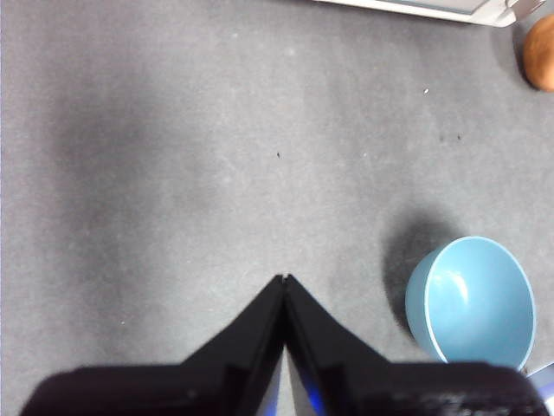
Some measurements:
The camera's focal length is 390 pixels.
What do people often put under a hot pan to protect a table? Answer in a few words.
A trivet or heat-proof mat
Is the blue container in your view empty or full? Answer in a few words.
It looks empty
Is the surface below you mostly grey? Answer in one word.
Yes
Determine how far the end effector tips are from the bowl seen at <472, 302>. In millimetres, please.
309 millimeters
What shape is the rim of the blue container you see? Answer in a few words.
Round, like a circle
